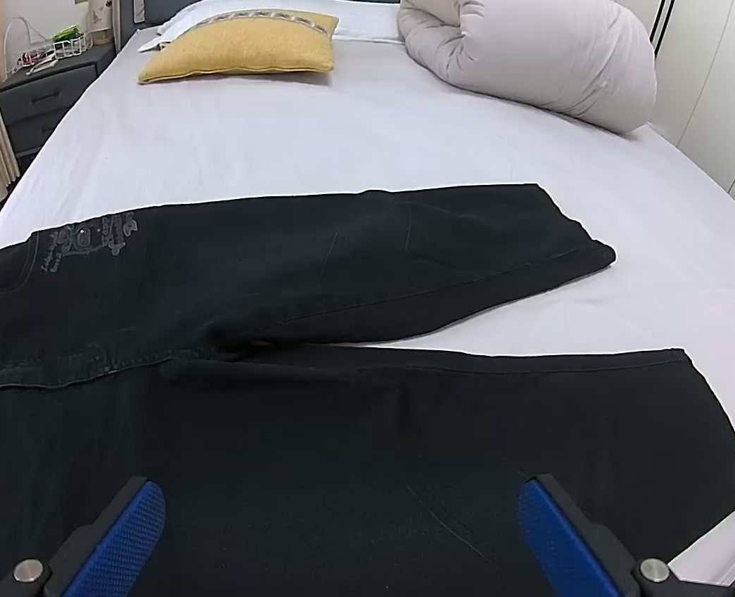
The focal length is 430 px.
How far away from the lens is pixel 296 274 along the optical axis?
0.345 meters

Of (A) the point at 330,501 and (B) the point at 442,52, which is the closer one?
(A) the point at 330,501

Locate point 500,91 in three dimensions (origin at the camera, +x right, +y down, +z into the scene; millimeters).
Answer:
(325, -508, 924)

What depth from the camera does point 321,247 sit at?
0.383 m

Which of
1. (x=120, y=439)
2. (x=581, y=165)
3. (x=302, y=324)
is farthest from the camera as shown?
(x=581, y=165)

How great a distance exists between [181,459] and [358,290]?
0.188 m

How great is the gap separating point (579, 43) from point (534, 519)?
43.40 inches

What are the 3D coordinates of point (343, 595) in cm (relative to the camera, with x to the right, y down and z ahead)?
(-1.1, 15.7, 18.9)

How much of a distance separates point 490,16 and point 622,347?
789mm

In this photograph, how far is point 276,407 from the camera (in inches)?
10.41

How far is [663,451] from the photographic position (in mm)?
289

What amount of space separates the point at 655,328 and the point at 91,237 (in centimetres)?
63.1

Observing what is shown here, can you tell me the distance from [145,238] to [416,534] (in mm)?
342

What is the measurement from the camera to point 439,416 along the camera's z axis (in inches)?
11.15

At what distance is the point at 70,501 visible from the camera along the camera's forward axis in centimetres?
18.9

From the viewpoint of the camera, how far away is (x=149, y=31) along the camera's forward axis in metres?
1.230

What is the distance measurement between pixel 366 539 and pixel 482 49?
983 mm

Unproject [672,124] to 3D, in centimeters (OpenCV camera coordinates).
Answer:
(155.9, -94.0, 166.3)

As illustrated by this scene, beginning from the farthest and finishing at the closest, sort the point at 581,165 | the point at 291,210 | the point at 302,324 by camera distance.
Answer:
1. the point at 581,165
2. the point at 291,210
3. the point at 302,324

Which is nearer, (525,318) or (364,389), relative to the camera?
(364,389)

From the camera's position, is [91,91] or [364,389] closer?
[364,389]

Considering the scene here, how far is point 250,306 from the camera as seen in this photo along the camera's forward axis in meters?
0.309

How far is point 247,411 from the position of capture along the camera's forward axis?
25.8 centimetres
